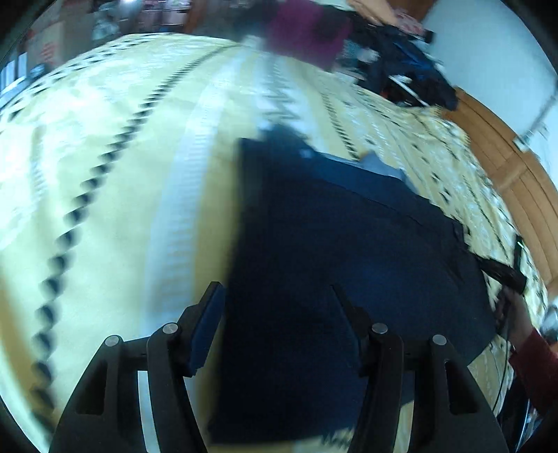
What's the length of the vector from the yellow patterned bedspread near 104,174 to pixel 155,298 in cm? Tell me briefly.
Best guess: 12.9 centimeters.
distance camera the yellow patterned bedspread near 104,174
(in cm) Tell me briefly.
Approximately 14.2 centimeters.
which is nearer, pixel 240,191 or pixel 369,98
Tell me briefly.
The closer one is pixel 240,191.
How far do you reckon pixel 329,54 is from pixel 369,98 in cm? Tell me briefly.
About 44.9 centimeters, straight-line.
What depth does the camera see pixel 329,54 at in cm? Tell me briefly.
I'd say 99.5 centimeters.
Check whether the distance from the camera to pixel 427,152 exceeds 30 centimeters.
yes
